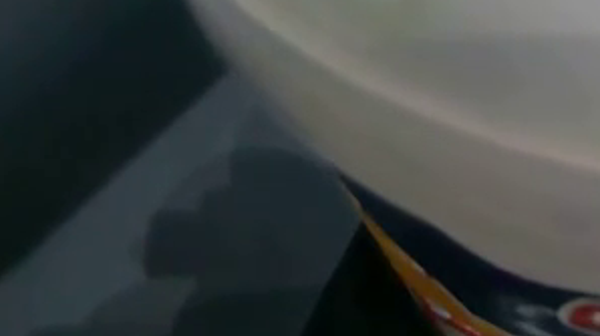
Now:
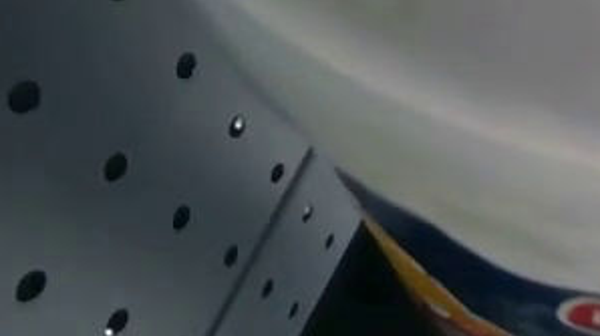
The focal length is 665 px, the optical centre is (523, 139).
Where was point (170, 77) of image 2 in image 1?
out of view
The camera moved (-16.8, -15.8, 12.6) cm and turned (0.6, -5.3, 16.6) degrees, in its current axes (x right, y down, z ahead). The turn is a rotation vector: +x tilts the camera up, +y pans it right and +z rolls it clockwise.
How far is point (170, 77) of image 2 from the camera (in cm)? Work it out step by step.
Match in image 1: out of view, so can't triangulate
Depth: about 12.7 cm
